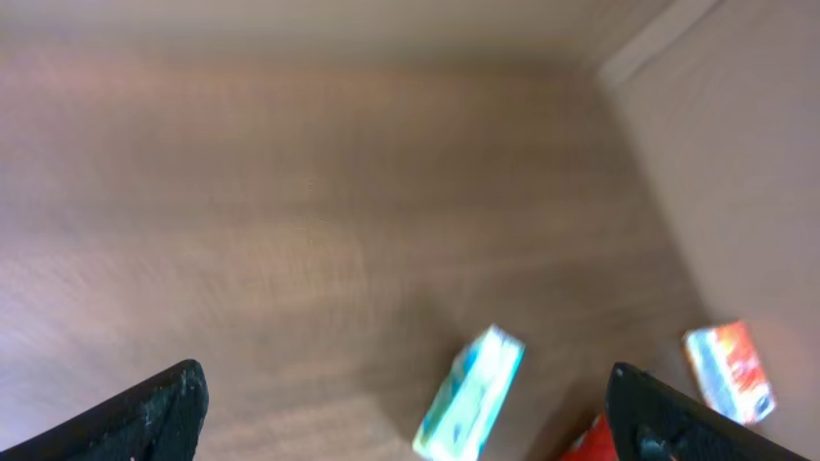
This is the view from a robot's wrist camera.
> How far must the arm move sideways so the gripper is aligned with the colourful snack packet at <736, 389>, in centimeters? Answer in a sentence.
My estimate is 26.3 cm to the right.
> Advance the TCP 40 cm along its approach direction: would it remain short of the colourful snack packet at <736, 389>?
no
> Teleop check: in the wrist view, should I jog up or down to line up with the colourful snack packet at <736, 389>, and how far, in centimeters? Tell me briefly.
Should be 18.3 cm down.
